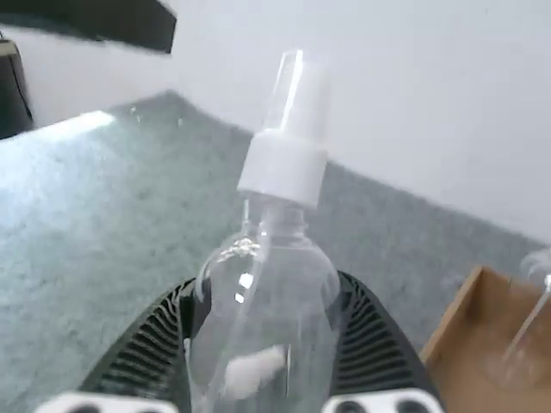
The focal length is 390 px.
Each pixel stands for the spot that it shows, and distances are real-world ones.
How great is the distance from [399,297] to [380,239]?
8.8 centimetres

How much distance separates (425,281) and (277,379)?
356mm

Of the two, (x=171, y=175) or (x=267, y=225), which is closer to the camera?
(x=267, y=225)

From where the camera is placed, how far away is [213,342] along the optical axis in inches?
4.24

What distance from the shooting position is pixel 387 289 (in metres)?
0.41

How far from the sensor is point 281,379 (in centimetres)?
10.7

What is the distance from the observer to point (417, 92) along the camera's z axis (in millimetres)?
510

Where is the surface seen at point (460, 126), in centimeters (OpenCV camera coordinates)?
(23.0, -10.5, 50.7)

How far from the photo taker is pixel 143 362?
8.6 centimetres

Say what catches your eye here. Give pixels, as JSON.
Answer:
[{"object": "clear bottle", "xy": [263, 317]}]

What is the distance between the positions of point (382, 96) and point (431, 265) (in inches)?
9.34

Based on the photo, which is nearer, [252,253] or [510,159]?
[252,253]

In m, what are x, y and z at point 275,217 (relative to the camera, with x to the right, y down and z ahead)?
(-0.002, 0.003, 0.107)

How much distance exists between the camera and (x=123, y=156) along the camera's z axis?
1.772 feet

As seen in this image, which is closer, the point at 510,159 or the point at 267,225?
the point at 267,225

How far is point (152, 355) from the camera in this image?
0.290 ft

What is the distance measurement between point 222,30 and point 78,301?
456 mm

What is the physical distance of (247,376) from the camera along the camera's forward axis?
0.353 ft
